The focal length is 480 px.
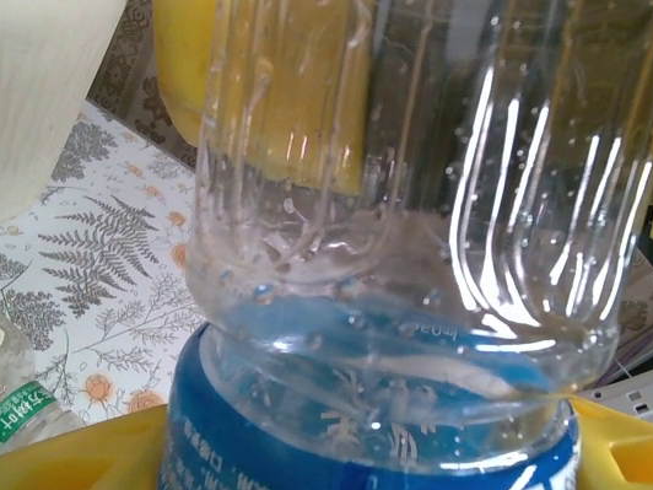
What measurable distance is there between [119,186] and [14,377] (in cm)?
25.8

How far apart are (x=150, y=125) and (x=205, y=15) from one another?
66.2 cm

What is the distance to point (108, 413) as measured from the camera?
0.353 m

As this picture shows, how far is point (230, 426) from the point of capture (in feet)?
0.188

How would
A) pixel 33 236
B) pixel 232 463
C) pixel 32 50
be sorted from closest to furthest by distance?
pixel 232 463
pixel 32 50
pixel 33 236

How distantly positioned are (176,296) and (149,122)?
32.2 cm

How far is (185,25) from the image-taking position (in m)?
0.068

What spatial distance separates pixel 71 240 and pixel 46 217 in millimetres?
32

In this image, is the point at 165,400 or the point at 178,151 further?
the point at 178,151

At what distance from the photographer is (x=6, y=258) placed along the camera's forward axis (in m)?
0.391

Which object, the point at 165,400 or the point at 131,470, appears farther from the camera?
the point at 165,400

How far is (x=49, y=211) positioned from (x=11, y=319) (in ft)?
0.404

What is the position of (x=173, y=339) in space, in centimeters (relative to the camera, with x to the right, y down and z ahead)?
(-13.5, 8.4, 42.6)

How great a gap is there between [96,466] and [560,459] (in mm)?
65

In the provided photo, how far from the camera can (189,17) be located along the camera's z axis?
67 mm

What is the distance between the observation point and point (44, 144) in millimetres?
340

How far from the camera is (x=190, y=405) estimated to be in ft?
0.204

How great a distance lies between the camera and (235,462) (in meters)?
0.055

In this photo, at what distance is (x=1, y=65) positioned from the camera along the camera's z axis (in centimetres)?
27.2

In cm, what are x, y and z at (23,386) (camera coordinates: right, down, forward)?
(-18.3, 8.5, 29.0)

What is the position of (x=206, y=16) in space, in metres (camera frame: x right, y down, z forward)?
(-0.017, -0.032, 0.067)

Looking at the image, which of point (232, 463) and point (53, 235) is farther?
point (53, 235)

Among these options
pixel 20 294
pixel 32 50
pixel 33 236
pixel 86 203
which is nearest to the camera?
pixel 32 50
